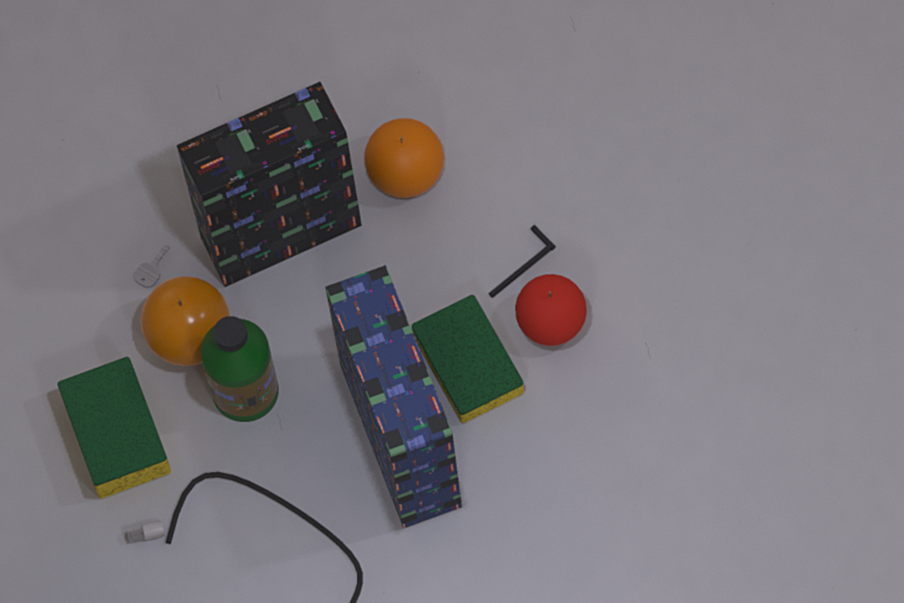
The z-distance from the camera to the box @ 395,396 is 10.9ft.
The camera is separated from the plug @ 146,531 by 11.4ft.
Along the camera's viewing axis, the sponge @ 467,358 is 11.5ft out.
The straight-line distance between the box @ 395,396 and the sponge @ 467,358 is 0.7ft.
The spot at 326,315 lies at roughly 11.7ft from the camera.
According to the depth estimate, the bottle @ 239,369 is 11.2ft from the camera.
